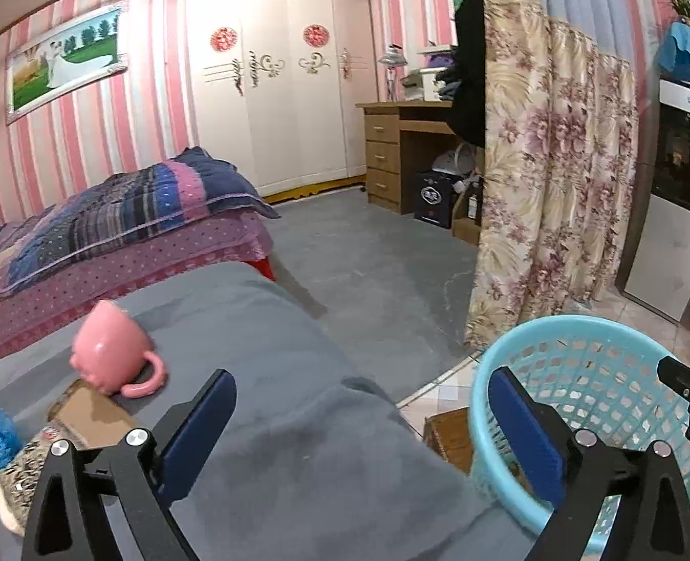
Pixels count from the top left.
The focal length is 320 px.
What is the distance between the spot at (617, 367) and the spot at (467, 61), measured point to point (cm)? Answer in a sentence. The real-world distance between the spot at (617, 367) and the spot at (467, 61) is approximately 126.5 centimeters.
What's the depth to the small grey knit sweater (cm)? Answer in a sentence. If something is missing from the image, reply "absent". absent
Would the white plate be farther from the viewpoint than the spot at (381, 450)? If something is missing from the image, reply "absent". absent
Is it more than 90 centimeters from the camera to the spot at (286, 104)? yes
how far between the spot at (164, 117) and the grey-covered table at (278, 420)
Give it in cm. Answer in a sentence. If something is missing from the image, reply "absent". The actual distance between the spot at (164, 117) and the grey-covered table at (278, 420) is close to 298.1 centimeters.
Find the distance between the pink mug and the camera. Give it in cm. Answer in a sentence. If something is missing from the image, reply "absent". From where the picture was taken, the pink mug is about 22.8 centimeters away.
